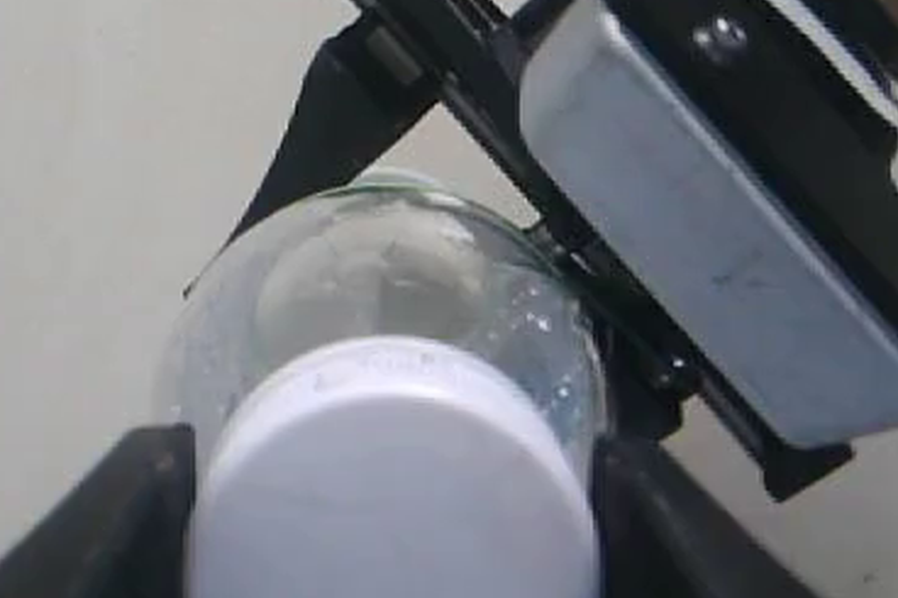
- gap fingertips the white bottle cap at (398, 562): 2.3 centimetres
